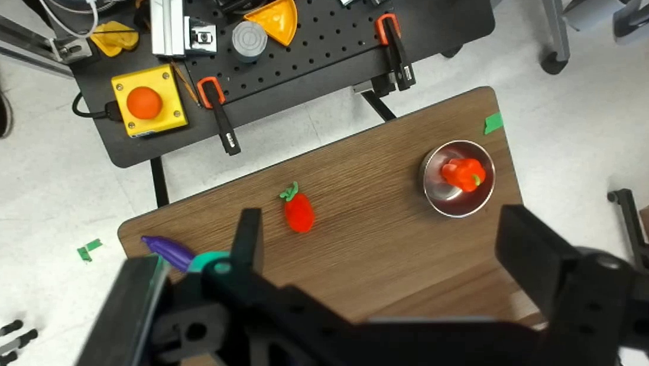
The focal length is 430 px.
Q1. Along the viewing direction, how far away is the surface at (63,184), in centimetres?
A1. 130.1

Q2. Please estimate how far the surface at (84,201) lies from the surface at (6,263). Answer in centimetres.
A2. 30.2

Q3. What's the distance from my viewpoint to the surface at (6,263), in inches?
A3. 51.1

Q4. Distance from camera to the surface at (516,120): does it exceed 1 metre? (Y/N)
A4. Y

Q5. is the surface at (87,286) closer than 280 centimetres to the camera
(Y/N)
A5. Y

